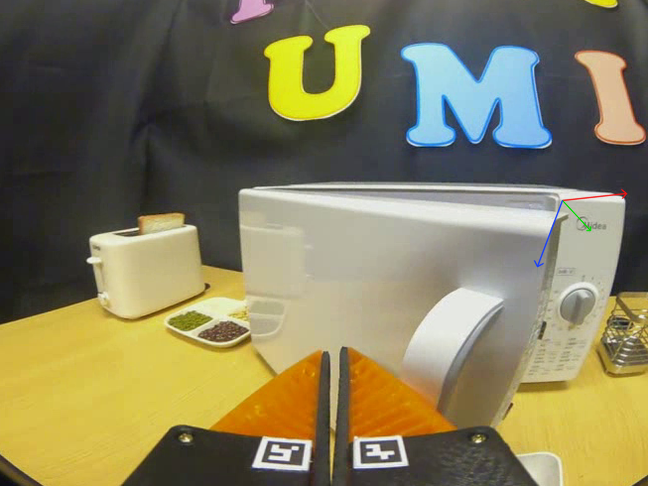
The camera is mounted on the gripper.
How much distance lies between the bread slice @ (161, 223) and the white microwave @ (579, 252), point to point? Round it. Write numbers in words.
sixty-four centimetres

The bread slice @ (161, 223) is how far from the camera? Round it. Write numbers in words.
fifty-seven centimetres

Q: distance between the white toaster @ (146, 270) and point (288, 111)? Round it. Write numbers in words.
fifty-eight centimetres

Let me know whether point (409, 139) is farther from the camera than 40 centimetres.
yes

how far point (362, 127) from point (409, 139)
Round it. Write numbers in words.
twelve centimetres

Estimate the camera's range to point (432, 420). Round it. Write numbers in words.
nine centimetres

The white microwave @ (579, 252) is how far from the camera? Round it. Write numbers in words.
twenty-three centimetres

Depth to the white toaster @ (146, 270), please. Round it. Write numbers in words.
fifty-two centimetres

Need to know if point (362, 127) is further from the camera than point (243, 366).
yes

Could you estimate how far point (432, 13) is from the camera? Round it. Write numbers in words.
sixty-one centimetres

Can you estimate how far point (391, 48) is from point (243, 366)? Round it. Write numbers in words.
eighty-five centimetres

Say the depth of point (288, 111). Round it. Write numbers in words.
eighty centimetres

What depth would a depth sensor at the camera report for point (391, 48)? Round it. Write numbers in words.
sixty-eight centimetres

